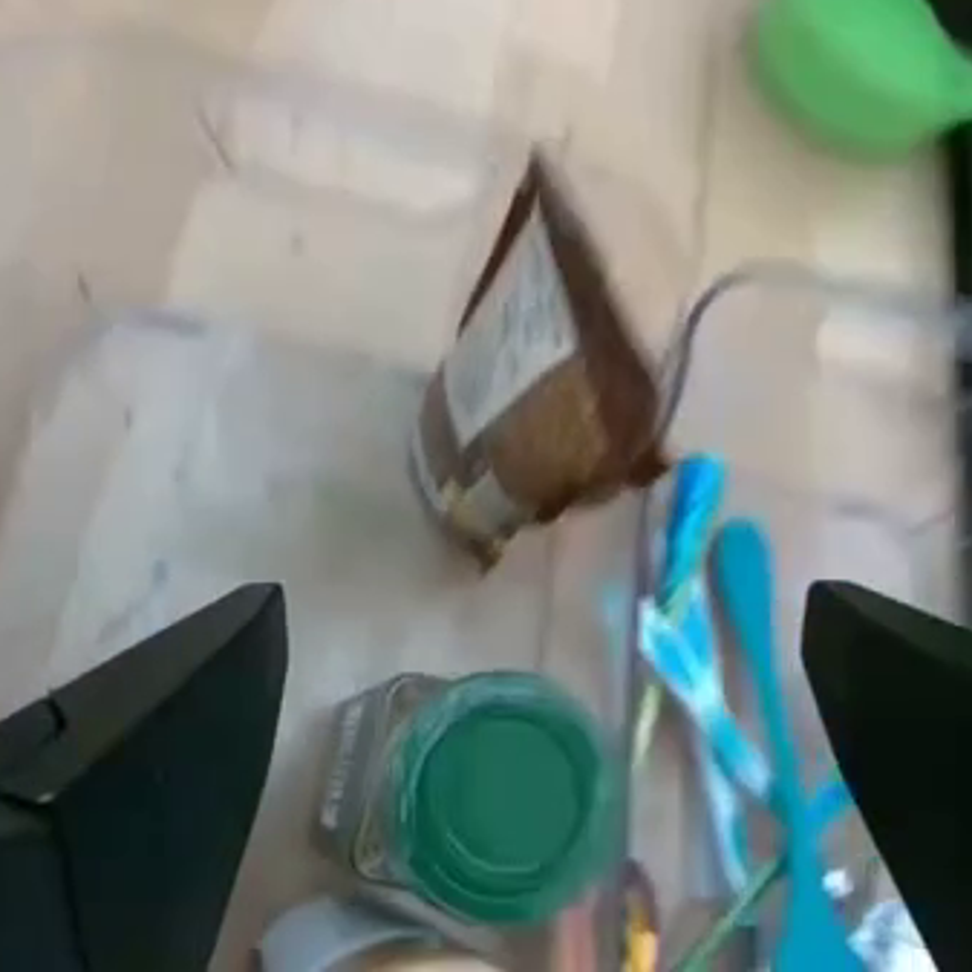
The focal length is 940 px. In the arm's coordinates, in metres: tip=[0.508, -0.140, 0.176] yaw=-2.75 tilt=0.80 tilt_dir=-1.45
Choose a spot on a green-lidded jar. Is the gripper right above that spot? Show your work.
Green-lidded jar: at (468, 814)
Going straight down, the gripper lands at: (419, 698)
Error right in the picture ≈ 0.008 m
Error up in the picture ≈ -0.020 m
Picture right, in the arm's axes = (cos(yaw), sin(yaw)) = (cos(-2.75), sin(-2.75)) = (-0.924, -0.382)
Picture up, in the arm's axes = (-sin(yaw), cos(yaw)) = (0.382, -0.924)
Move = error right × picture right + error up × picture up = 0.008 × (-0.924, -0.382) + (-0.020) × (0.382, -0.924) = (-0.015, 0.015) m
Goal = tip + move = (0.508, -0.140) + (-0.015, 0.015) = (0.493, -0.125) m
Distance to move = √((-0.015)² + 0.015²) = 0.021 m
Lined up (within 0.02 m)? 0.021 ≥ 0.02, so no
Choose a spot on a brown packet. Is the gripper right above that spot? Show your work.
Brown packet: at (535, 442)
Going straight down, the gripper lands at: (419, 698)
Error right in the picture ≈ 0.026 m
Error up in the picture ≈ 0.056 m
Picture right, in the arm's axes = (cos(yaw), sin(yaw)) = (cos(-2.75), sin(-2.75)) = (-0.924, -0.382)
Picture up, in the arm's axes = (-sin(yaw), cos(yaw)) = (0.382, -0.924)
Move = error right × picture right + error up × picture up = 0.026 × (-0.924, -0.382) + 0.056 × (0.382, -0.924) = (-0.003, -0.062) m
Goal = tip + move = (0.508, -0.140) + (-0.003, -0.062) = (0.505, -0.202) m
Distance to move = √((-0.003)² + (-0.062)²) = 0.062 m
Lined up (within 0.02 m)? 0.062 ≥ 0.02, so no
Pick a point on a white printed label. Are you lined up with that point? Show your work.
White printed label: at (514, 347)
Going straight down, the gripper lands at: (419, 698)
Error right in the picture ≈ 0.021 m
Error up in the picture ≈ 0.076 m
Picture right, in the arm's axes = (cos(yaw), sin(yaw)) = (cos(-2.75), sin(-2.75)) = (-0.924, -0.382)
Picture up, in the arm's axes = (-sin(yaw), cos(yaw)) = (0.382, -0.924)
Move = error right × picture right + error up × picture up = 0.021 × (-0.924, -0.382) + 0.076 × (0.382, -0.924) = (0.010, -0.078) m
Goal = tip + move = (0.508, -0.140) + (0.010, -0.078) = (0.518, -0.218) m
Distance to move = √(0.010² + (-0.078)²) = 0.079 m
Lined up (within 0.02 m)? 0.079 ≥ 0.02, so no
